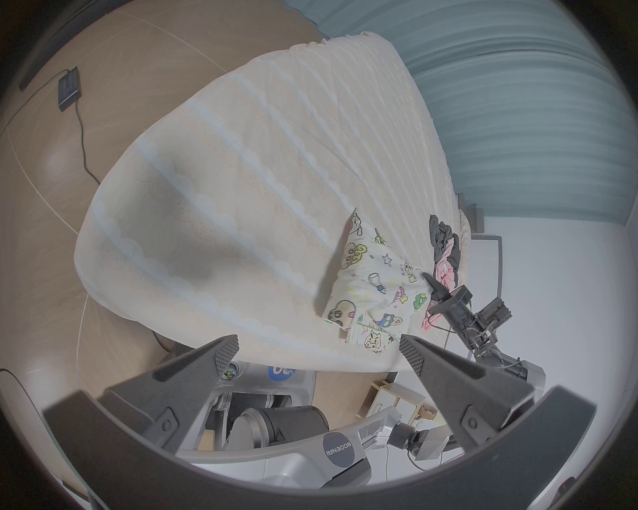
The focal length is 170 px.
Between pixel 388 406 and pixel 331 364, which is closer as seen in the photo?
pixel 331 364

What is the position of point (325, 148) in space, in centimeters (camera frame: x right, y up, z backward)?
(1.2, 17.4, -25.3)

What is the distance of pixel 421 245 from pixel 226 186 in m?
0.616

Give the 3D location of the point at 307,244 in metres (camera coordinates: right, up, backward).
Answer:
(-0.014, 0.015, -0.237)

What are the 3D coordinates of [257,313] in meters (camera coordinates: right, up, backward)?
(-0.071, -0.068, -0.191)

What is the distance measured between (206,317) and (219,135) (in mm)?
196

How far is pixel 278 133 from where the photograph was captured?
0.198 metres

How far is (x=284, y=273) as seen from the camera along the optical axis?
214mm

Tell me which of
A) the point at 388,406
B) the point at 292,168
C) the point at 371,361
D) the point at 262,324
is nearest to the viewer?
the point at 262,324

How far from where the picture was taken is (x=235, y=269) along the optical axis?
174 mm

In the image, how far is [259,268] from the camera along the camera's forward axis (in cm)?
19.2

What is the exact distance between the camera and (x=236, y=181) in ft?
0.553

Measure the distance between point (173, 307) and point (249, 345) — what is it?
0.095 metres

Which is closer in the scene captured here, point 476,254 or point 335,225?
point 335,225

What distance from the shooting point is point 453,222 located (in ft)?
3.512

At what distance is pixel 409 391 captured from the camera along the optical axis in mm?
1206

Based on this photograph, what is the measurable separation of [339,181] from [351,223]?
0.075 meters

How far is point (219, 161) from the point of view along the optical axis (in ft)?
0.505

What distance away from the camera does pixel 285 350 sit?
0.219 metres

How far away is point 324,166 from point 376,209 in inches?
6.08

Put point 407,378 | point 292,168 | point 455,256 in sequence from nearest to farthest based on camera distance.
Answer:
point 292,168, point 455,256, point 407,378

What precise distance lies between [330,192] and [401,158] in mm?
344
